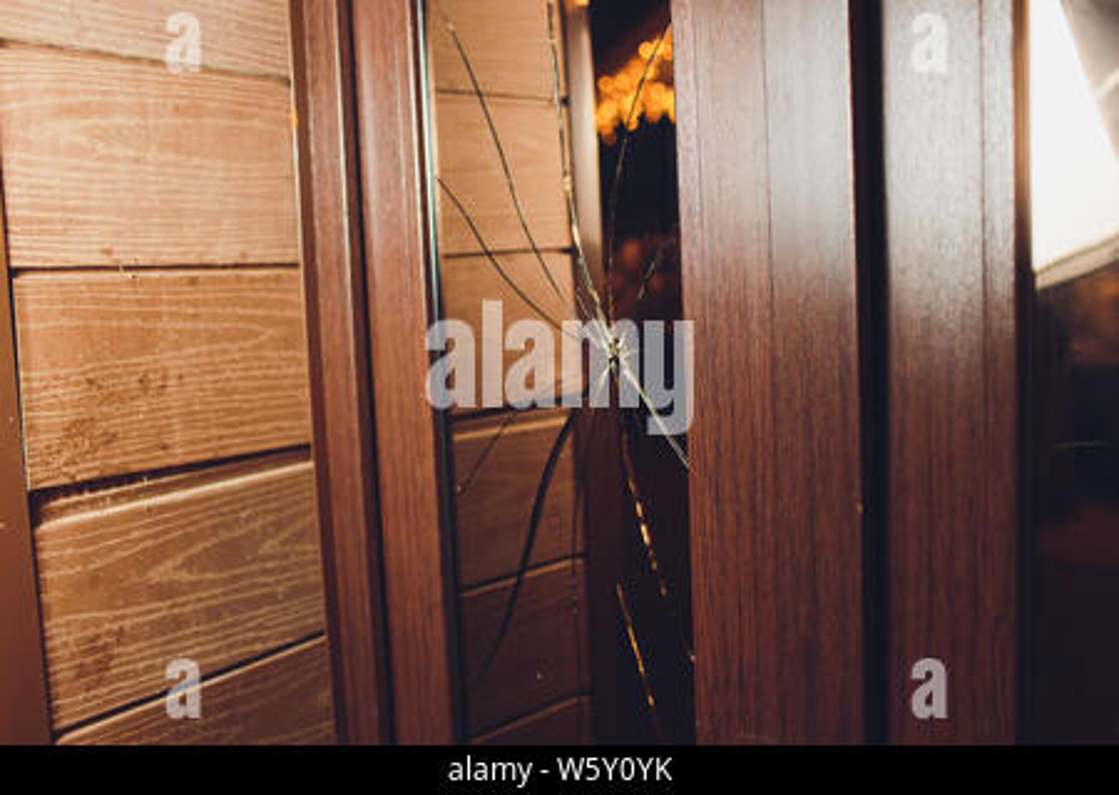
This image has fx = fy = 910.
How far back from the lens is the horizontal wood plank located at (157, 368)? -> About 0.583 metres
